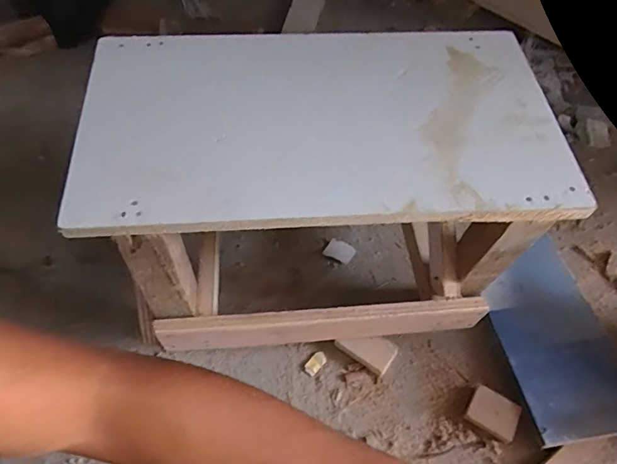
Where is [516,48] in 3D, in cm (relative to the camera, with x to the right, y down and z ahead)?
(21.9, -19.3, 47.7)

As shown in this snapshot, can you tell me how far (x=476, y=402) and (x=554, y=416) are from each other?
81 mm

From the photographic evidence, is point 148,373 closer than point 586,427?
Yes

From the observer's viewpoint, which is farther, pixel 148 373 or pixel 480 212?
pixel 480 212

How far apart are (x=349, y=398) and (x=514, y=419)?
0.186 m

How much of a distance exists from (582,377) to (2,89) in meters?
1.018

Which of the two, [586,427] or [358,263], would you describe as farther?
[358,263]

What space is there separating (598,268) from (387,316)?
365 millimetres

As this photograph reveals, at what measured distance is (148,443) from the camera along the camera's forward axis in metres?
0.255

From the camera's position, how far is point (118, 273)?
591mm

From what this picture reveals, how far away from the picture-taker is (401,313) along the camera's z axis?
1.653 ft

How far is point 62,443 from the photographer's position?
9.48 inches

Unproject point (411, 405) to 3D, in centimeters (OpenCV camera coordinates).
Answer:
(12.2, 20.6, 53.9)

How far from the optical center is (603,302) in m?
0.622

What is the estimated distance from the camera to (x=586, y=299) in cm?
61.0

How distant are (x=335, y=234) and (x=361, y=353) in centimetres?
18.6

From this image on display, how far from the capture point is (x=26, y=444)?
0.227 meters

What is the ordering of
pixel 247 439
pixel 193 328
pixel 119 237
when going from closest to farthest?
pixel 247 439 → pixel 119 237 → pixel 193 328

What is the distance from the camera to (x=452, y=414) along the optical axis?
0.532 meters

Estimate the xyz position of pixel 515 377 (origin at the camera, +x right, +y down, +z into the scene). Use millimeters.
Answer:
(243, 171, 532)

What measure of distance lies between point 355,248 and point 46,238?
1.436 feet

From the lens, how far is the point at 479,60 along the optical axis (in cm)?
46.3

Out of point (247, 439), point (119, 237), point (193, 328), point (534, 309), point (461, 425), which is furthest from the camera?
point (534, 309)
